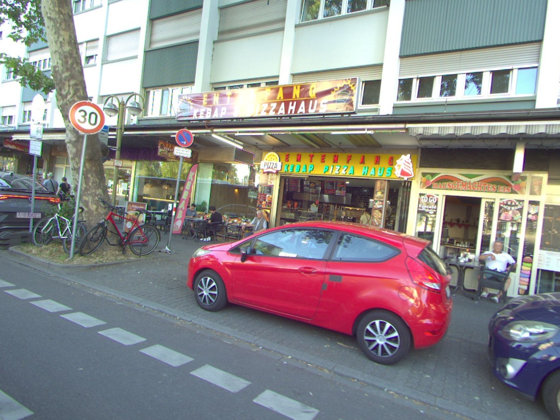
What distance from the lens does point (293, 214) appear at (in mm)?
17156

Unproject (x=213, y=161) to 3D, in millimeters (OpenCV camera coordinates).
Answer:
(-2457, -1734, 12948)

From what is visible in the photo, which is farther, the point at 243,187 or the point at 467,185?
the point at 243,187

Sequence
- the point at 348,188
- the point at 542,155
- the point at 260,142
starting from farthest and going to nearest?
the point at 348,188, the point at 260,142, the point at 542,155

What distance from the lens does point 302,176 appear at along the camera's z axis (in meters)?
10.9

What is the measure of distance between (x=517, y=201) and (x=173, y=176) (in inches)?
739

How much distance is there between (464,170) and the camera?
28.1 feet

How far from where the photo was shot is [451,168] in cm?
869

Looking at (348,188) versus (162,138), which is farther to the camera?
(348,188)

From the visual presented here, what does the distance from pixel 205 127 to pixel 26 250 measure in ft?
16.9

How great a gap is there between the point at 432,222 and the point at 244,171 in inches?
255

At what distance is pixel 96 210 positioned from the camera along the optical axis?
7440mm

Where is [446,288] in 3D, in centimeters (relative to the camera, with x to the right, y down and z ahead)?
(189, 86, 384)

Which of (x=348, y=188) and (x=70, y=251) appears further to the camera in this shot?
(x=348, y=188)

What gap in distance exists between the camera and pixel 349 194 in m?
15.9

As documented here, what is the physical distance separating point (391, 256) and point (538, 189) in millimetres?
6099

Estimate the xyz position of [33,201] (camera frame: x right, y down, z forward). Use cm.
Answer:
(-569, -18, 818)

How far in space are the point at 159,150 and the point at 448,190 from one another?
36.1ft

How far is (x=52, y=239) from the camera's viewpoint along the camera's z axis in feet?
24.4

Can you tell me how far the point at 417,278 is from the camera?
373cm

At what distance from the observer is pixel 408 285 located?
146 inches

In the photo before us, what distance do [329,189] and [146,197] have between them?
1036 centimetres

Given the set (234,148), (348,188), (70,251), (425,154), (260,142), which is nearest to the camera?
(70,251)
